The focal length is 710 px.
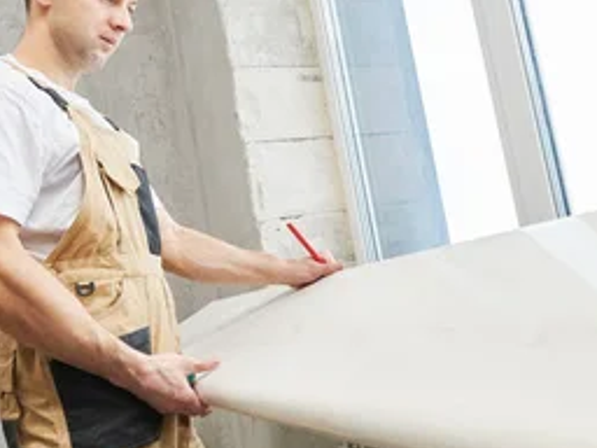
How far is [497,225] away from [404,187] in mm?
466

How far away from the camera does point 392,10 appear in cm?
198

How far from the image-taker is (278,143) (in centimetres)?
219

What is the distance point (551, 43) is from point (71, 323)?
1.00 metres

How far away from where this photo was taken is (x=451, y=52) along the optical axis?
171 centimetres

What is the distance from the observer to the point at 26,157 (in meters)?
1.22

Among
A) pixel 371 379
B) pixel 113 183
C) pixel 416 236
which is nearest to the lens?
pixel 371 379

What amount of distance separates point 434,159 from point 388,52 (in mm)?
379

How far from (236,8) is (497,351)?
1.87 metres

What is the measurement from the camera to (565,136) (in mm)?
1343

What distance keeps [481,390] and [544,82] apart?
102cm

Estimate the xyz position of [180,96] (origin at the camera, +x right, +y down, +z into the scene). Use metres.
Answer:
(-0.43, -0.48, 2.76)

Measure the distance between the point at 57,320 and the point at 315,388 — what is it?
491mm

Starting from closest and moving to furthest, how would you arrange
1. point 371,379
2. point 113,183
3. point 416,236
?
point 371,379 → point 113,183 → point 416,236

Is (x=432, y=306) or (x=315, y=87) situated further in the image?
(x=315, y=87)

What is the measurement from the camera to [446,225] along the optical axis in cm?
184

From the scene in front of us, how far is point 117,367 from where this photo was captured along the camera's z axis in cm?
111

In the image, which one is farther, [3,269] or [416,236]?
[416,236]

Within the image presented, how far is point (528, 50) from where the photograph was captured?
138 cm

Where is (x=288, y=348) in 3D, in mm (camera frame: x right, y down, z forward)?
(-9, 168, 972)

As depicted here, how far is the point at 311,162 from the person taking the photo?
2.22 meters

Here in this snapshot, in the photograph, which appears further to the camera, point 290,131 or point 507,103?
point 290,131

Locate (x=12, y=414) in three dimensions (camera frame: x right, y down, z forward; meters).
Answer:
(-0.46, 0.31, 1.25)
